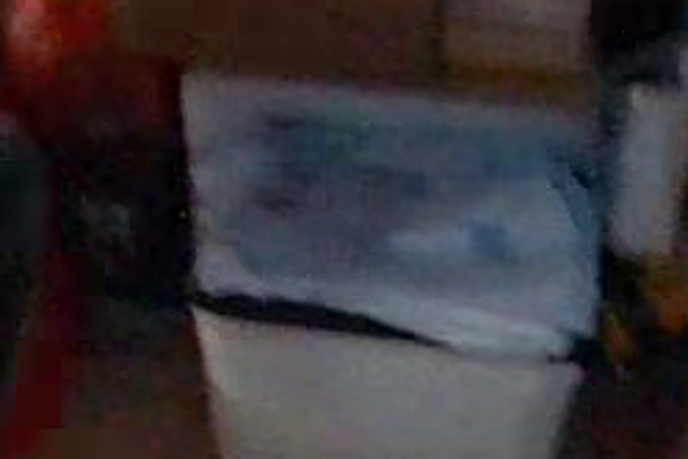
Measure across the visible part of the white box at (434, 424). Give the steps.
Physical span ≈ 28.7 cm
Opposite edges: (212, 390), (556, 444)
Span in pixels = √((556 - 212)² + (444 - 390)²) = 348 px
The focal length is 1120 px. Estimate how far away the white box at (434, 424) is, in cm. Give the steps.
Distance from the camera = focal length × physical span / span in pixels = 1120 × 28.7 / 348 = 92.4 cm
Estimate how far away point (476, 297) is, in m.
0.845
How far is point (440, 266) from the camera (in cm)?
86.4
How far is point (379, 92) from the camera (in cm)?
100.2
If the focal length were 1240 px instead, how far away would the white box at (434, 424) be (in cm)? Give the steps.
Distance from the camera = focal length × physical span / span in pixels = 1240 × 28.7 / 348 = 102.3 cm
